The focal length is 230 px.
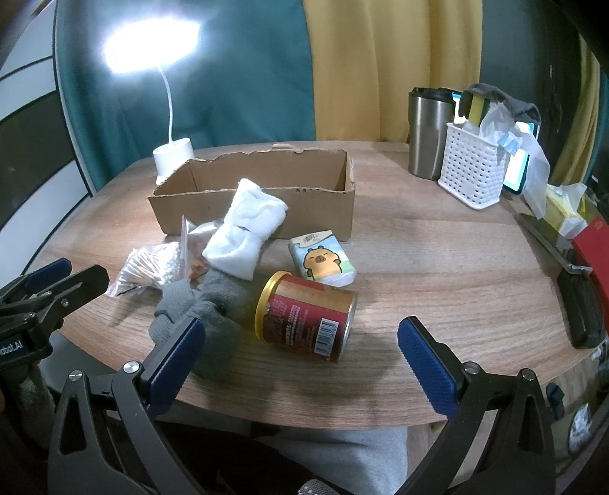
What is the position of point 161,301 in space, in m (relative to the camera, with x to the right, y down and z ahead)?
(-0.127, 0.047, 0.183)

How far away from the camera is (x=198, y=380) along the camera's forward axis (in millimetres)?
155

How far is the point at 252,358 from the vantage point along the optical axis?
0.564 feet

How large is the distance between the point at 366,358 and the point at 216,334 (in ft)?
0.374

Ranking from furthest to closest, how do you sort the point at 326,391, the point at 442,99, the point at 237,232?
the point at 442,99
the point at 237,232
the point at 326,391

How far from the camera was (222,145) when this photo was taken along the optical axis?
58.3cm

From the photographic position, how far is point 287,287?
156mm

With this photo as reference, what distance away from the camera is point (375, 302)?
7.97 inches

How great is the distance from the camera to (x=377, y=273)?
8.93 inches

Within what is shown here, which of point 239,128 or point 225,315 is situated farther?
point 239,128

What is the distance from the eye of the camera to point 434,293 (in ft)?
0.657

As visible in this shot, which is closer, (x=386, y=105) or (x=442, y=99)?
(x=442, y=99)

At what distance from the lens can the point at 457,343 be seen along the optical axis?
15.9 cm

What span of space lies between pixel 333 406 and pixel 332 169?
0.958 ft

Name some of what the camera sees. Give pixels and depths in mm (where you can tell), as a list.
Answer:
- red box (596, 248)
- yellow lid (269, 306): 150 mm
- empty cardboard box (315, 211): 240 mm
- steel tumbler (428, 133): 314 mm
- white perforated basket (472, 173): 269 mm
- cartoon animal (324, 261): 212 mm

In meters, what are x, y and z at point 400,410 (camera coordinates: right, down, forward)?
(0.072, 0.116, 0.129)

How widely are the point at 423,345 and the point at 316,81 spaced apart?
552mm

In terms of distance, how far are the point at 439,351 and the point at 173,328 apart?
0.580ft
